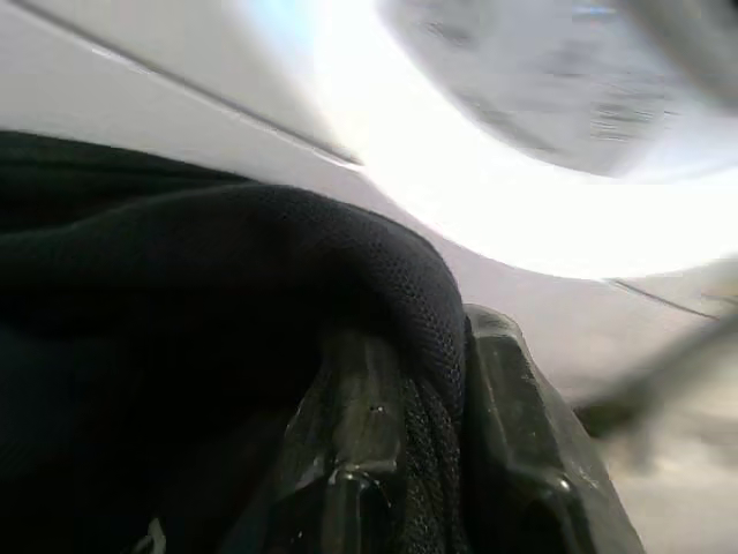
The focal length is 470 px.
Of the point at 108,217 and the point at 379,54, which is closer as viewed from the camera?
the point at 108,217

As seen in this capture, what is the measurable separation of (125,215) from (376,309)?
0.07 meters

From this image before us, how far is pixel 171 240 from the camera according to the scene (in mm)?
102

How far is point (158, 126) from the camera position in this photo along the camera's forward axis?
12.2 cm

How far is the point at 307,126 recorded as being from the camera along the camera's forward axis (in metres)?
0.15

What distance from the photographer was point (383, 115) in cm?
16.4

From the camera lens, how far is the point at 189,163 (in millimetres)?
131

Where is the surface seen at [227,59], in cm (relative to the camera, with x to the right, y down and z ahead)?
(-3.8, -5.8, 12.5)

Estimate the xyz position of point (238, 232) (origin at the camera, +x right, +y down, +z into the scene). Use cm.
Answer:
(-2.7, -0.9, 9.6)

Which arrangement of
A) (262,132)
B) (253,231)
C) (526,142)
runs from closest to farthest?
(253,231) → (262,132) → (526,142)

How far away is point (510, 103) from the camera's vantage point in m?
0.18

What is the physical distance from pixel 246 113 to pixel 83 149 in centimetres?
4.3

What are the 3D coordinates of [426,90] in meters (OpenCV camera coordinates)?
(0.021, -0.067, 0.169)

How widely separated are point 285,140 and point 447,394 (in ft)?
0.34

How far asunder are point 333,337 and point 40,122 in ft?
0.33

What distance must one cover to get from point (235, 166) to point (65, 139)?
0.04 m

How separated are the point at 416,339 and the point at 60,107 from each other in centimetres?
10.9

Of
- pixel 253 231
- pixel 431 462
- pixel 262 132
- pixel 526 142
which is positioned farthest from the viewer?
pixel 526 142

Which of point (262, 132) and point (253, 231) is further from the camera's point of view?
point (262, 132)

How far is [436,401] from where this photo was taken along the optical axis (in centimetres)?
6.3

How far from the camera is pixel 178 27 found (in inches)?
4.54

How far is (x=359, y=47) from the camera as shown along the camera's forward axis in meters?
0.15

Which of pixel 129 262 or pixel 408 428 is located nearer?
pixel 408 428
